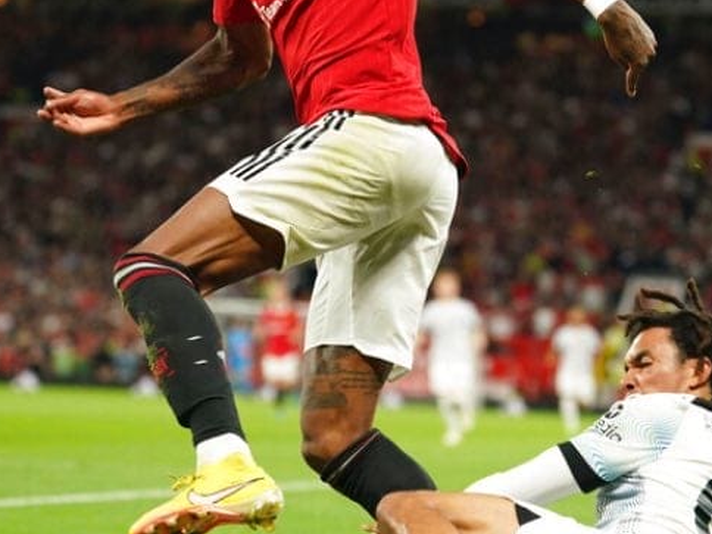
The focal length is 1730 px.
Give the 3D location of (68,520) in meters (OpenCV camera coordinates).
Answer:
(-1.71, 1.50, 10.43)

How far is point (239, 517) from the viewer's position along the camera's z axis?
4409 millimetres

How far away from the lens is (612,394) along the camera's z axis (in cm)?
2961

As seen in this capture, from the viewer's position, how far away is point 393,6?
16.3ft

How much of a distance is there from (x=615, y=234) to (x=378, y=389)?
29.2 metres

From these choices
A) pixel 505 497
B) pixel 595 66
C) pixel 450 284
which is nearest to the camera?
pixel 505 497

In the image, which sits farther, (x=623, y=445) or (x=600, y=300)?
(x=600, y=300)

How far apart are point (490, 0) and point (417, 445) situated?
64.9 ft

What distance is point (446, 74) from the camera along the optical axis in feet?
131

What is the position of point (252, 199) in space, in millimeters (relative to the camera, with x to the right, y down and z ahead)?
(-281, -184, 4698)

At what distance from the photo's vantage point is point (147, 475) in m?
14.0

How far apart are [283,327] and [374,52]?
21.6m

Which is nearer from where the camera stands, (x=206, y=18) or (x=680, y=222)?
(x=680, y=222)

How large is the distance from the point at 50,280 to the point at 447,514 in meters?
30.6

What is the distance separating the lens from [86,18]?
42752 mm

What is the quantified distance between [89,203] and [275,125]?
4492 millimetres

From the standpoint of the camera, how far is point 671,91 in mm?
38388

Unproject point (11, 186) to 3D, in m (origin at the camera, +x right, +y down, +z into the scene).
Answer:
(-7.52, -1.77, 38.03)

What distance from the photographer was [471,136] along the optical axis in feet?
124

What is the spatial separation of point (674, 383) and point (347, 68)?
1456 millimetres

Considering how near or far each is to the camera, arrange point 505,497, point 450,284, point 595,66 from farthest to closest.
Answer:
point 595,66 > point 450,284 > point 505,497

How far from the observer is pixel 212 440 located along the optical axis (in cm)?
450

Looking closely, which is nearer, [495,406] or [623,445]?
[623,445]
